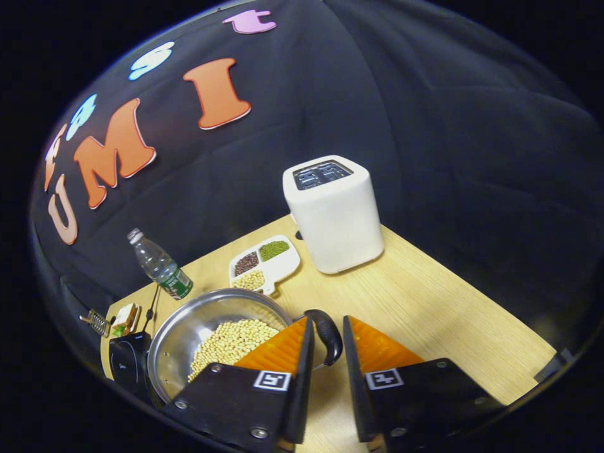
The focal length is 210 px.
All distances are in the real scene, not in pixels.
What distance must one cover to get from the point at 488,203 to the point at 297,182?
1.694ft

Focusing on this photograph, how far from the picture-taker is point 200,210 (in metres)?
0.563

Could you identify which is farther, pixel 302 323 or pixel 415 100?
pixel 415 100

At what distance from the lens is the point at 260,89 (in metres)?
0.459

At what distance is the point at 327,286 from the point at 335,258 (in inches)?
2.05

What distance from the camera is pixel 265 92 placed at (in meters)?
0.471

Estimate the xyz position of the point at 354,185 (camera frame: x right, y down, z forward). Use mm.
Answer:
(63, -57, 234)

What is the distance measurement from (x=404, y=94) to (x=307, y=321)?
674 millimetres

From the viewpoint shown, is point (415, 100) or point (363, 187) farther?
point (415, 100)

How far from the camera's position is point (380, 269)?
27.7cm

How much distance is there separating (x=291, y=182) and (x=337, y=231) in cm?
11.5

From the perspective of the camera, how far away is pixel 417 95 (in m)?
0.389

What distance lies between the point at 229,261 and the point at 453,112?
2.388ft

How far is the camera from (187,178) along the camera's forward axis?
20.16 inches

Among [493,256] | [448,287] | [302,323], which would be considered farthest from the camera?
[493,256]

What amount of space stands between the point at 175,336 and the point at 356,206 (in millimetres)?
364

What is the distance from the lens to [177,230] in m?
0.557

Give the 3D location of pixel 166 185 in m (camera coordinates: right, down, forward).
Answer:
(-0.411, -0.139, 0.494)

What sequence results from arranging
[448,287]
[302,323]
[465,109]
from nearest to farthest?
[302,323] → [448,287] → [465,109]

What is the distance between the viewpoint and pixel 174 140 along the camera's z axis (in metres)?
0.446

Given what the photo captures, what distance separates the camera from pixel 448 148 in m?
0.411

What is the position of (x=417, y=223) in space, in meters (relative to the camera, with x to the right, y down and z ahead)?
(0.426, -0.015, 0.659)

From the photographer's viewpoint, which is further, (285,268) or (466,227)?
(466,227)
